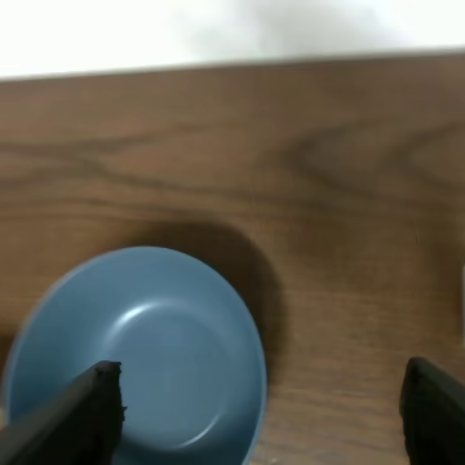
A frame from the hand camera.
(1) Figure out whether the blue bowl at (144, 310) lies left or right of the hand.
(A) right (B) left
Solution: (B) left
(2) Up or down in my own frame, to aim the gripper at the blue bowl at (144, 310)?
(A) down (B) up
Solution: (A) down
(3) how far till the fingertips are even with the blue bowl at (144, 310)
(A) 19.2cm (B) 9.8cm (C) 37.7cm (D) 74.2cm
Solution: (A) 19.2cm
